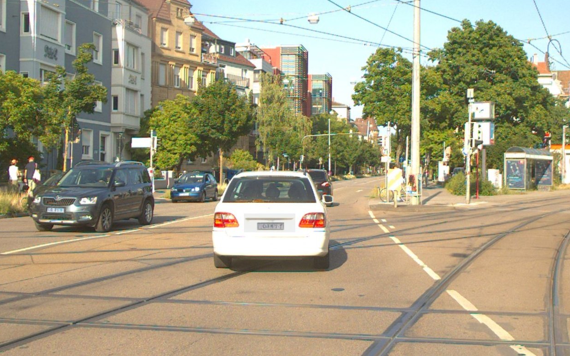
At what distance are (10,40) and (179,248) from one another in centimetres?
3146

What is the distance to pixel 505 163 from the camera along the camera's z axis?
48.7m

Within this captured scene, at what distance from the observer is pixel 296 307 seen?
846 centimetres

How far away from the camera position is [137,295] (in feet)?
30.1

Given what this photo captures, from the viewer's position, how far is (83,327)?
289 inches

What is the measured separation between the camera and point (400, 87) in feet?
190

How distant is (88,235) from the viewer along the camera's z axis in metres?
17.7

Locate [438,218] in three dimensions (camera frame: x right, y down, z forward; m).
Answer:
(5.30, 1.35, 25.61)

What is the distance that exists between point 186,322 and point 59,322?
1296 mm

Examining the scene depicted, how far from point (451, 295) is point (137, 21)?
183ft

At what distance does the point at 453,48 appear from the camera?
60999 mm

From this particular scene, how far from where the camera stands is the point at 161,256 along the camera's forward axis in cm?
1326

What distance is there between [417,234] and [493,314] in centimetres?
1064

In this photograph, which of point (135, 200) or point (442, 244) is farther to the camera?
point (135, 200)

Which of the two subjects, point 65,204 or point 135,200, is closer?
point 65,204

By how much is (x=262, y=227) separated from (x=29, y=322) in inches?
147

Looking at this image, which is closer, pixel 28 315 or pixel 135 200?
pixel 28 315

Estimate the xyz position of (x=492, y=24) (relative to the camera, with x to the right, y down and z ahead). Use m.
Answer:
(17.37, -12.24, 61.70)

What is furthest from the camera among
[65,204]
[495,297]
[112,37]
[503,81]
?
[503,81]

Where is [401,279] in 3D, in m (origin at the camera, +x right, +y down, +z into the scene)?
(1.71, 1.41, 10.83)

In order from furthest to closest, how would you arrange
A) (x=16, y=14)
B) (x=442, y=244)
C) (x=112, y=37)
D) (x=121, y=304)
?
1. (x=112, y=37)
2. (x=16, y=14)
3. (x=442, y=244)
4. (x=121, y=304)

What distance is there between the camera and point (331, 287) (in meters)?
9.96

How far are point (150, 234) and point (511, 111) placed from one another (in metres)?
49.0
